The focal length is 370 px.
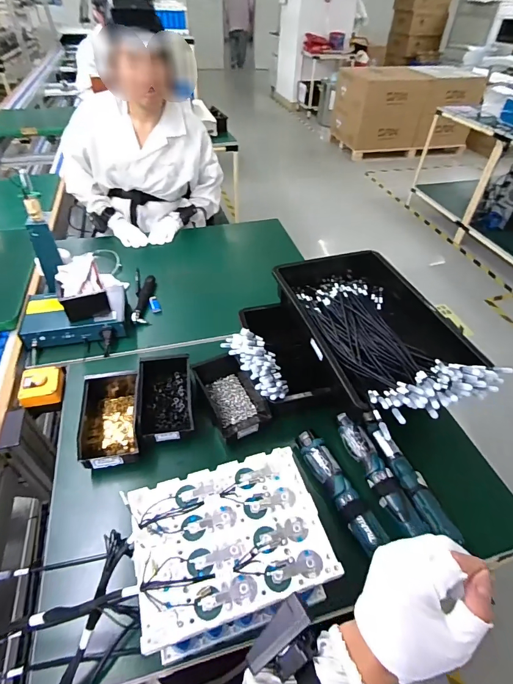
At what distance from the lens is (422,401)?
1.862ft

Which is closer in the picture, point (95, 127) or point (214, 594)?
point (214, 594)

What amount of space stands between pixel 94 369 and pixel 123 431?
0.596 ft

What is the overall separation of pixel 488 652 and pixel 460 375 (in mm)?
1649

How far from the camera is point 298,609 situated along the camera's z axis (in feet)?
1.116

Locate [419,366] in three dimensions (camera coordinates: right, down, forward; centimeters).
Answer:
(29.2, 4.3, 65.6)

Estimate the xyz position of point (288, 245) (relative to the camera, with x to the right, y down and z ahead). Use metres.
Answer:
(0.112, -0.337, 1.272)

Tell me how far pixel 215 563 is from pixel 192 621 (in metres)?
0.060

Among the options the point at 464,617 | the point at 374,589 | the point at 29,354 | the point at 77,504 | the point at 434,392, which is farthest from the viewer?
the point at 29,354

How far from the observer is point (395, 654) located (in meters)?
0.304

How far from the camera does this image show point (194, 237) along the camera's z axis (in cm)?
132.3

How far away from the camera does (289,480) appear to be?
1.708 ft

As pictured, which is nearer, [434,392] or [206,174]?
[434,392]

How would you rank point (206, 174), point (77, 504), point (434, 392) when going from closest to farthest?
point (434, 392), point (77, 504), point (206, 174)

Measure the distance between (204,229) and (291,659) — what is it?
49.63 inches

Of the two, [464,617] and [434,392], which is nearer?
[464,617]

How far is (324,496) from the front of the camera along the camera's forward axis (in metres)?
0.647

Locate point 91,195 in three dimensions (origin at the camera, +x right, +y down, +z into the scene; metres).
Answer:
(-0.557, -0.495, 1.236)

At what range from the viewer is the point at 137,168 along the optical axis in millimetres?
1154

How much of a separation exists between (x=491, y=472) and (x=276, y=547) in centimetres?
47.3

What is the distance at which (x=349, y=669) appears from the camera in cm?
31.0

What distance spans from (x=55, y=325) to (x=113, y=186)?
0.578 metres

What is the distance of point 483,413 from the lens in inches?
75.86
